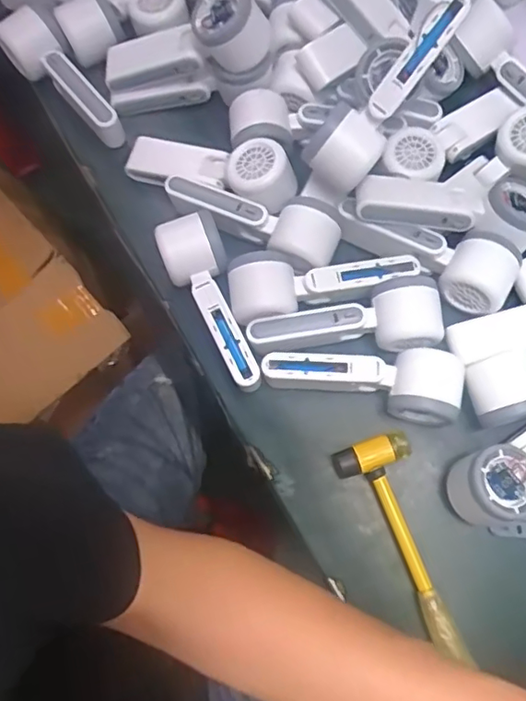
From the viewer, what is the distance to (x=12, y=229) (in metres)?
0.767

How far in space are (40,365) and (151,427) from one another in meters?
0.233

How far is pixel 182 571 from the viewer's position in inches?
14.22

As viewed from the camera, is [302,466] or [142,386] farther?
[142,386]

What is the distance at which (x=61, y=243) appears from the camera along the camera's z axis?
0.791 metres

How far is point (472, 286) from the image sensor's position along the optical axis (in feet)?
1.569

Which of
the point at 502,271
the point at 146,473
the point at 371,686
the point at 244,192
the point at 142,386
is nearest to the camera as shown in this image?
the point at 371,686

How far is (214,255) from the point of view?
0.515 m

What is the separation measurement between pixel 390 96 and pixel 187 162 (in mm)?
202

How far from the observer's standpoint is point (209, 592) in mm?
357

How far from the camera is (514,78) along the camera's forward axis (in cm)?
53.8

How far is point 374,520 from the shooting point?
47.8 centimetres

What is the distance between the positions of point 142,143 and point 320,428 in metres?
0.326

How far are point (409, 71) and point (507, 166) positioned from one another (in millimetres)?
144

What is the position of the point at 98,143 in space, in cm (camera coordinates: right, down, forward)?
(-16.9, -21.3, 58.9)

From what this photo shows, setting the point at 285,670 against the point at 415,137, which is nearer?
the point at 285,670

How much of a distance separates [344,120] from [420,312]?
0.170 meters

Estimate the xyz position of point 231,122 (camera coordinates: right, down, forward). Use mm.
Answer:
(-30, -217, 542)

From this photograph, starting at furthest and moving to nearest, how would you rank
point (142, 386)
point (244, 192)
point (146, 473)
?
point (142, 386) > point (146, 473) > point (244, 192)

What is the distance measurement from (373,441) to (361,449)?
13mm

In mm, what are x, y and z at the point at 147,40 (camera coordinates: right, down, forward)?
(-109, -294, 544)

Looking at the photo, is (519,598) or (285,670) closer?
(285,670)

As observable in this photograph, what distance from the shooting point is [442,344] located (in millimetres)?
483
